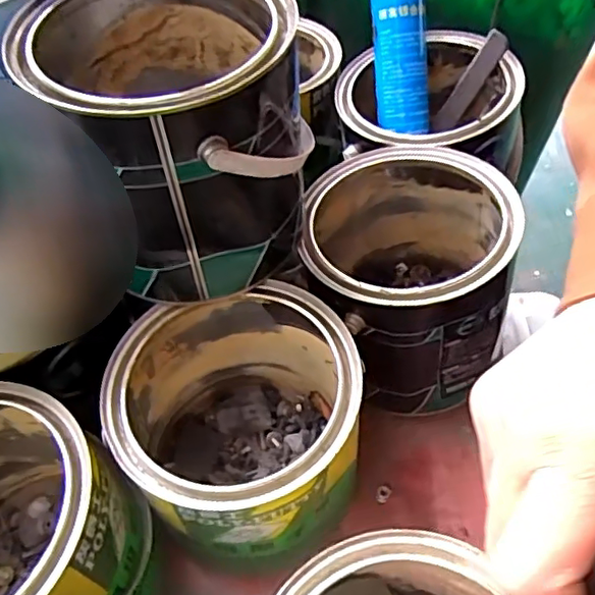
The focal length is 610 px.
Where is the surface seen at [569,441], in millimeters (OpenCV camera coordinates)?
(85, 45, 192)

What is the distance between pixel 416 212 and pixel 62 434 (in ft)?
1.133

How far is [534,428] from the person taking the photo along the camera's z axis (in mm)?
207

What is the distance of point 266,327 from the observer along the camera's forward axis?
475mm

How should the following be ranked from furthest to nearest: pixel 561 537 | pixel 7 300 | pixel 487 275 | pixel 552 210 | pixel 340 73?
1. pixel 552 210
2. pixel 340 73
3. pixel 487 275
4. pixel 7 300
5. pixel 561 537

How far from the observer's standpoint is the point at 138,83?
0.454 meters

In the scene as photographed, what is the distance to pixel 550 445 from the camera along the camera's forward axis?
0.197 m

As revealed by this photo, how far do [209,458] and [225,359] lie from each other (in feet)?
0.277

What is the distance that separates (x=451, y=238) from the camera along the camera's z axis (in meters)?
0.552

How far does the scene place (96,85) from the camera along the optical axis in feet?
1.433

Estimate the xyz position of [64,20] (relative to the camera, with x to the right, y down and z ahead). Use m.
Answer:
(-0.144, -0.171, 0.378)

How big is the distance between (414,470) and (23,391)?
0.302 meters

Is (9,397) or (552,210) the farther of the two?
(552,210)

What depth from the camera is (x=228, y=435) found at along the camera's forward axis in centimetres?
51.1

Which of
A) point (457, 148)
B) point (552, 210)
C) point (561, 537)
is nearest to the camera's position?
point (561, 537)

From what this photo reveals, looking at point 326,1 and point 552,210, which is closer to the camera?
point 326,1

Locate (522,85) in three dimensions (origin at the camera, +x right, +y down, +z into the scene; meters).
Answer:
(0.191, -0.180, 0.519)

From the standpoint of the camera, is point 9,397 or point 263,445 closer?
point 9,397

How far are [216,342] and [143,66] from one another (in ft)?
0.698

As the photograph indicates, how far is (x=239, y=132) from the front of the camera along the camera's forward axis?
0.322 metres

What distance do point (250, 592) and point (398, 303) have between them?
0.791 feet

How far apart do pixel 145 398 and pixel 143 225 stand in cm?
15.2

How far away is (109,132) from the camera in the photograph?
0.301 meters
